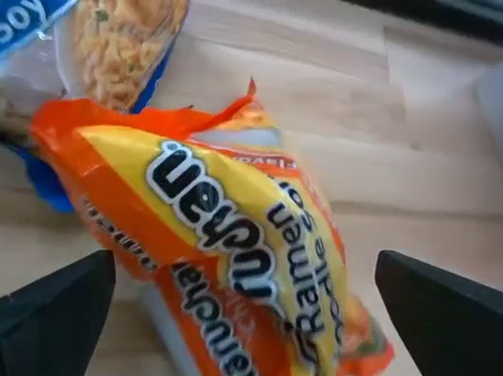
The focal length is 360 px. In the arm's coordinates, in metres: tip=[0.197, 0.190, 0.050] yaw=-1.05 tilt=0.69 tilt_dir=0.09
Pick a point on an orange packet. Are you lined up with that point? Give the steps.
Orange packet: at (234, 255)
Where the gripper would land if lowered straight down: (248, 265)
Gap right in the picture ~ -0.007 m
Gap up in the picture ~ 0.003 m
Picture right, in the arm's axes = (cos(yaw), sin(yaw)) = (cos(-1.05), sin(-1.05)) = (0.498, -0.867)
Picture up, in the arm's axes = (-sin(yaw), cos(yaw)) = (0.867, 0.498)
Move = gap right * picture right + gap up * picture up = -0.007 * (0.498, -0.867) + 0.003 * (0.867, 0.498) = (-0.001, 0.008) m
New position = tip + move = (0.197, 0.190) + (-0.001, 0.008) = (0.196, 0.198) m
Length of the move = sqrt((-0.001)**2 + 0.008**2) = 0.008 m
Lined up (within 0.02 m)? 0.008 < 0.02, so yes
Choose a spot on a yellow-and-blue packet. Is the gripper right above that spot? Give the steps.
Yellow-and-blue packet: at (47, 56)
Where the gripper would land if lowered straight down: (248, 265)
Gap right in the picture ~ -0.066 m
Gap up in the picture ~ 0.072 m
Picture right, in the arm's axes = (cos(yaw), sin(yaw)) = (cos(-1.05), sin(-1.05)) = (0.498, -0.867)
Picture up, in the arm's axes = (-sin(yaw), cos(yaw)) = (0.867, 0.498)
Move = gap right * picture right + gap up * picture up = -0.066 * (0.498, -0.867) + 0.072 * (0.867, 0.498) = (0.030, 0.093) m
New position = tip + move = (0.197, 0.190) + (0.030, 0.093) = (0.227, 0.283) m
Length of the move = sqrt(0.030**2 + 0.093**2) = 0.098 m
Lined up (within 0.02 m)? 0.098 >= 0.02, so no
